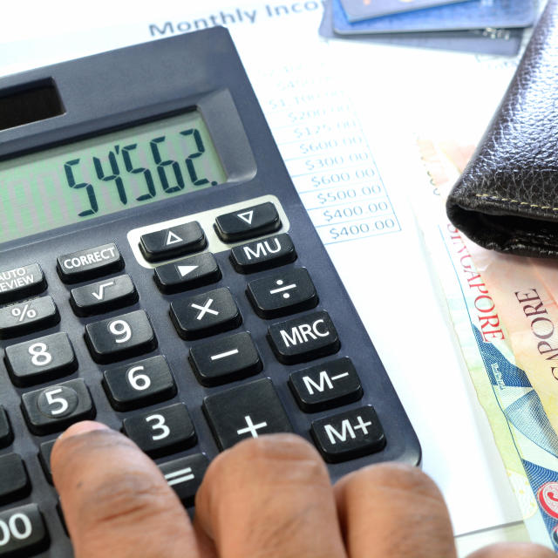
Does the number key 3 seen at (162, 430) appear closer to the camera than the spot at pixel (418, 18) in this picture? yep
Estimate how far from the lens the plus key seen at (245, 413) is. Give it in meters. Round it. From where the picture was taken, the plus key seen at (245, 413) is about 0.24m away.
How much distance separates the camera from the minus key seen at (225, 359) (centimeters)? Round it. The camera is separated from the minus key seen at (225, 359) by 24cm.
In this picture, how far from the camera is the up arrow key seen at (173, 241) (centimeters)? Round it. From the viewpoint of this photo, the up arrow key seen at (173, 241) is 26cm away.
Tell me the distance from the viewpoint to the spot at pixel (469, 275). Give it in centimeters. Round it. The spot at pixel (469, 275) has a depth from the camera of 29cm.
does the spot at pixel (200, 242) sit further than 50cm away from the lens nope
